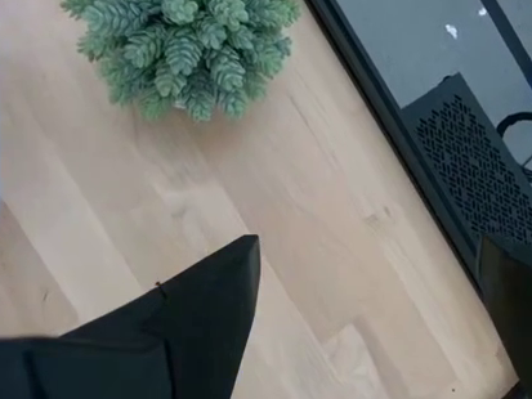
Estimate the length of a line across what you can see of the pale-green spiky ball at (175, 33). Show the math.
True size ≈ 12.4 cm
Endpoints: (85, 33), (281, 33)
Size in pixels = 281 − 85 = 196 px
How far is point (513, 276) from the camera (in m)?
0.087
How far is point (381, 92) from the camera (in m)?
0.401
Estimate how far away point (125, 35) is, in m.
0.241
